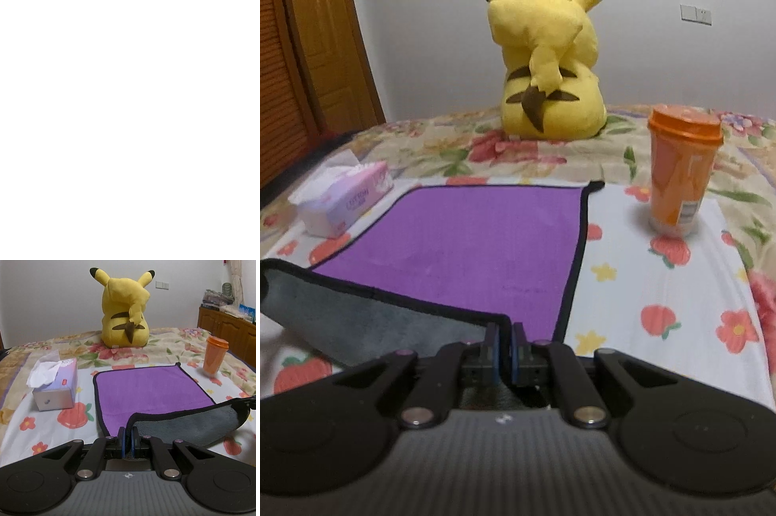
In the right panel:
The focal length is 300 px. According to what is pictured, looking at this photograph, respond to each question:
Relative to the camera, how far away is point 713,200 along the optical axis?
352 millimetres

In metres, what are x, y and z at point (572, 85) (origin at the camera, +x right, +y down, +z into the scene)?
(0.119, -0.362, 0.535)

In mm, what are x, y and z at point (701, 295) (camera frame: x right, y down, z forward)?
(171, 35, 235)

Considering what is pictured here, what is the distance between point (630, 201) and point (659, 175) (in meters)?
0.09

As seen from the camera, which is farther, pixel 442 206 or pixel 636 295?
pixel 442 206

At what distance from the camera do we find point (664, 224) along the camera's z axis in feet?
0.97

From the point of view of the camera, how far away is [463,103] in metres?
1.59

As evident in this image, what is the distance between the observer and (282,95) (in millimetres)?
607

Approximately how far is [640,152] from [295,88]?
1.05m

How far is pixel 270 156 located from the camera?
2.050 ft

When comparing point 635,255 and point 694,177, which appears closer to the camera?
point 694,177

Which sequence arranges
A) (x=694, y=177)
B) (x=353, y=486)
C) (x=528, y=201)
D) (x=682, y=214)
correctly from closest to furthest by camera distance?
1. (x=353, y=486)
2. (x=694, y=177)
3. (x=682, y=214)
4. (x=528, y=201)

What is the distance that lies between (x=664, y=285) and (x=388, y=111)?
2087 millimetres

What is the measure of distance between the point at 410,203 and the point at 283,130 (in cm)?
71.1

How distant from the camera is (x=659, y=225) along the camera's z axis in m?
0.30

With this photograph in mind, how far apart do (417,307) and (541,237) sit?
0.18 meters

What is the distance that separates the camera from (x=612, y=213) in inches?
13.72

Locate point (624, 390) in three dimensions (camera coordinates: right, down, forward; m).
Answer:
(0.027, 0.033, 0.064)

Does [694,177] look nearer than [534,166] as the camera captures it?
Yes

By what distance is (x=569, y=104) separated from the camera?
53.9 centimetres

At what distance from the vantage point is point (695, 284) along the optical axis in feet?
0.80

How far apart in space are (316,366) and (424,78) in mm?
1826

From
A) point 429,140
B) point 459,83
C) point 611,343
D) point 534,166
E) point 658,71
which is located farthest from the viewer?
point 459,83
